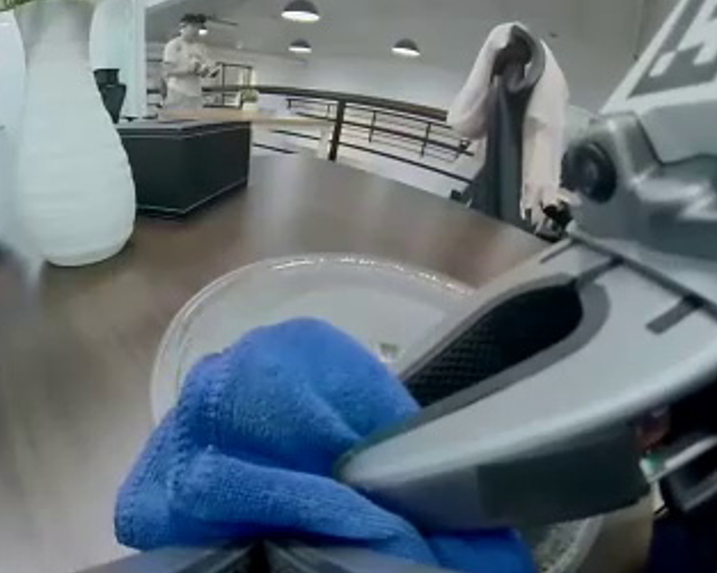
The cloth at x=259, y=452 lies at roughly 8 centimeters from the camera.
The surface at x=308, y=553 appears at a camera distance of 8 centimeters.
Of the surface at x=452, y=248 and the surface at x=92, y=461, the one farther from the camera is the surface at x=452, y=248.
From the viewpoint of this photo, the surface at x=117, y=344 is 16 centimeters away.
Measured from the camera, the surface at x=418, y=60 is 446 centimeters away.
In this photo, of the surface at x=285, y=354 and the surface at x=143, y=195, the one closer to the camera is the surface at x=285, y=354.
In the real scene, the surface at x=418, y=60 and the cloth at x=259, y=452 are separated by 538 centimeters, point to point.
